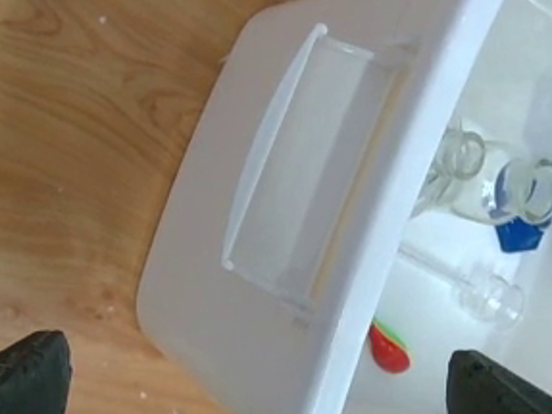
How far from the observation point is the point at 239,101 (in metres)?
0.34

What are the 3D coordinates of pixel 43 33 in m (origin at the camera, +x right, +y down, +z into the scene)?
(-0.101, -0.075, 0.329)

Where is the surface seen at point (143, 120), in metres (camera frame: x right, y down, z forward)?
(-0.063, -0.041, 0.360)

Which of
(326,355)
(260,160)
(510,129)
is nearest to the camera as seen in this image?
(326,355)

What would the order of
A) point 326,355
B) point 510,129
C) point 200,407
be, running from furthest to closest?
point 510,129 → point 200,407 → point 326,355

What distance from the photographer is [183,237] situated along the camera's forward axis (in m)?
0.33

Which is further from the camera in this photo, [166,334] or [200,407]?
[200,407]

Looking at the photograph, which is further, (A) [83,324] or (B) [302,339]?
(A) [83,324]

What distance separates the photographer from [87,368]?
0.36 m

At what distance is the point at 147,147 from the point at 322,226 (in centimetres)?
15.1

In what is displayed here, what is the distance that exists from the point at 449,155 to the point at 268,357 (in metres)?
0.15

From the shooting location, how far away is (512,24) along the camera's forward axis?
12.53 inches

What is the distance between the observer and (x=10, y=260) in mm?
333

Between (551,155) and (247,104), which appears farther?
(551,155)

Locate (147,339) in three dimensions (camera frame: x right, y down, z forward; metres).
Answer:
(-0.064, 0.066, 0.369)

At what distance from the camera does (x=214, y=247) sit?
0.998 ft

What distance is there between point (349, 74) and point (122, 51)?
0.463 feet

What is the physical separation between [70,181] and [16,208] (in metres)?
0.03

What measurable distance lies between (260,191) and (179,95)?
14.7cm

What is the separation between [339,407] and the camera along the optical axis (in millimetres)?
214

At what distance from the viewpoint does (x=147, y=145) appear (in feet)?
1.19

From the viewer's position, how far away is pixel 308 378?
212mm

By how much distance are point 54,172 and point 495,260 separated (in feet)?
0.99
